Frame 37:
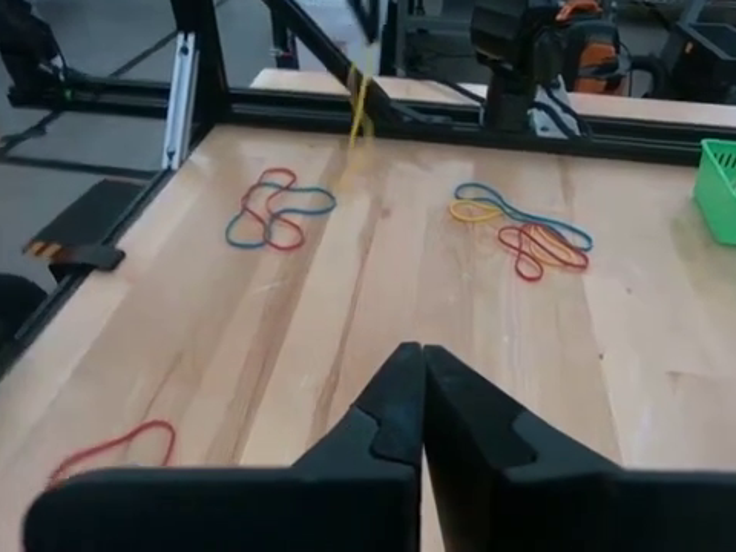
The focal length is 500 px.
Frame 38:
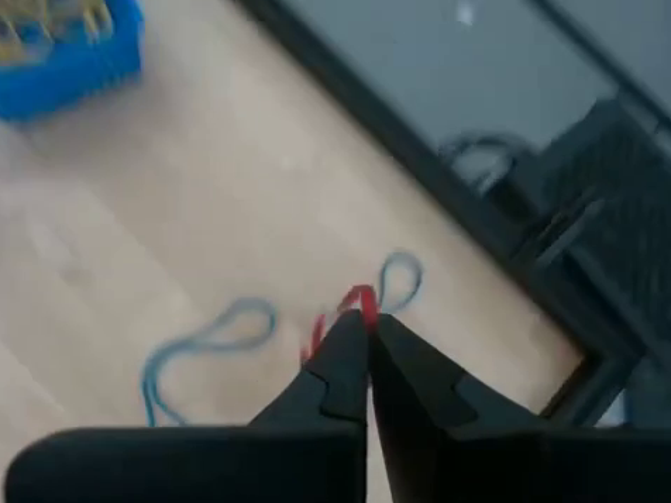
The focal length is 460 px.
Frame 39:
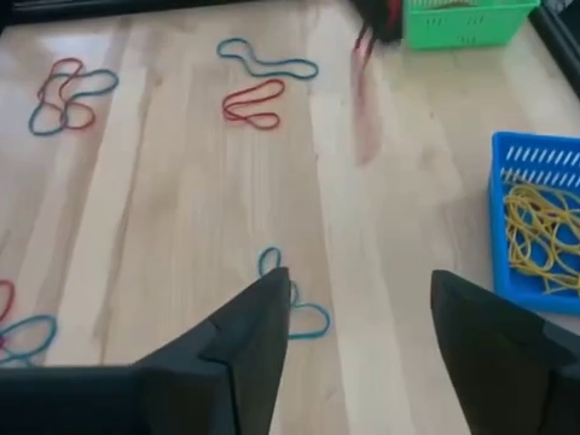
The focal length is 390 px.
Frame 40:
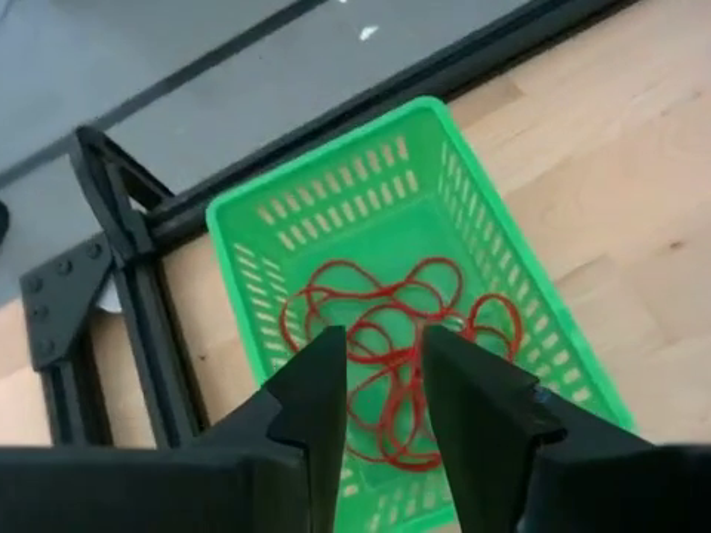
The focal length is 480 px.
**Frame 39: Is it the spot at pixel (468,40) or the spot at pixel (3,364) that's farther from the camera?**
spot at pixel (468,40)

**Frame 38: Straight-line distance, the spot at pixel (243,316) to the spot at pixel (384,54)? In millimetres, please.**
233

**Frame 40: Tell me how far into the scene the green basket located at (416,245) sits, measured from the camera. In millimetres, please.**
239

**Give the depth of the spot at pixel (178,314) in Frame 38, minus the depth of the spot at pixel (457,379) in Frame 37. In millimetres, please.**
187

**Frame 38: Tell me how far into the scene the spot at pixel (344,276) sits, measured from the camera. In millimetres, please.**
290

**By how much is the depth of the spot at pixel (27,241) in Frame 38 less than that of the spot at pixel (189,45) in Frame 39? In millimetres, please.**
261

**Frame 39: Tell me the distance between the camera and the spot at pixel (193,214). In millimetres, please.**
386

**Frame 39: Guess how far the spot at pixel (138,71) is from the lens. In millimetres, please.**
508

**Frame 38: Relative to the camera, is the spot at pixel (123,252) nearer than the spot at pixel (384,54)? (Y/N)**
Y

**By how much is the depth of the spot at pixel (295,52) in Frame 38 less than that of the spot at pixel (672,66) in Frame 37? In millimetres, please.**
1721

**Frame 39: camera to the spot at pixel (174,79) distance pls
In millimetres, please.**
494

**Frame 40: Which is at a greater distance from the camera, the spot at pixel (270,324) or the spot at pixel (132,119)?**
spot at pixel (132,119)

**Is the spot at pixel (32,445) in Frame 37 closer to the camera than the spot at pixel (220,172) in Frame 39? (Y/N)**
Y

